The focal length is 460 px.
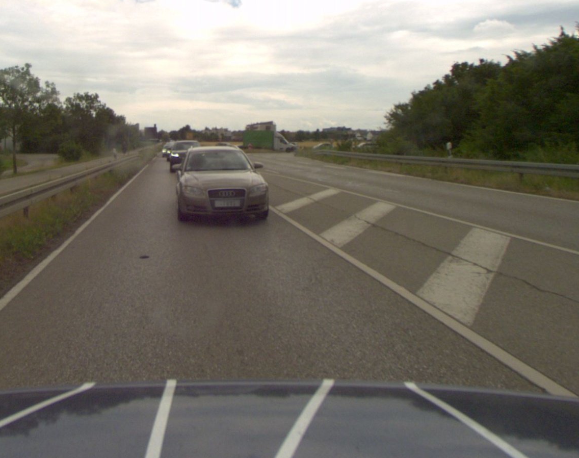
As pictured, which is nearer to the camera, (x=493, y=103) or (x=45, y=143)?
(x=493, y=103)

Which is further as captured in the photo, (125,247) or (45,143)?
(45,143)

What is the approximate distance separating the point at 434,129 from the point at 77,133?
42874mm

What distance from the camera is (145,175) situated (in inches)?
874

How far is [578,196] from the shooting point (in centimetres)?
1309

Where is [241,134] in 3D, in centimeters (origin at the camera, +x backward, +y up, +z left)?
(-6759, 1370, 755)

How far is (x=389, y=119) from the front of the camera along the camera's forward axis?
37.6 m

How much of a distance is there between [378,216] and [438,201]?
10.3 ft

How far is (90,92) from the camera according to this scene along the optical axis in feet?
186

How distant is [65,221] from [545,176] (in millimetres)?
12264

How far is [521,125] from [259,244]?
801 inches

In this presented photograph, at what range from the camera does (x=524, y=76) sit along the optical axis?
1001 inches

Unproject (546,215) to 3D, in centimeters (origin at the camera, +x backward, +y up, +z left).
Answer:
(-1102, 40, -488)

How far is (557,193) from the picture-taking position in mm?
13430

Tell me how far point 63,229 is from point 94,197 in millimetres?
4558

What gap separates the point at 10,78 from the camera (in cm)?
2385

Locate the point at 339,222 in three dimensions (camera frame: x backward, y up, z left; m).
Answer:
(-9.79, 0.17, -0.83)

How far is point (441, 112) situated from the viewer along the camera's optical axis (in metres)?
36.2

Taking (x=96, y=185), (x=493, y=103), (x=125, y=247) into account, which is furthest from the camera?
(x=493, y=103)

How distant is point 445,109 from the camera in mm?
35967

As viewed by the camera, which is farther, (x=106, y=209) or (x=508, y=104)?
(x=508, y=104)

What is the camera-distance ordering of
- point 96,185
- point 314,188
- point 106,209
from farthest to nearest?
point 314,188, point 96,185, point 106,209

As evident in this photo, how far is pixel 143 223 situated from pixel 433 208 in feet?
22.0
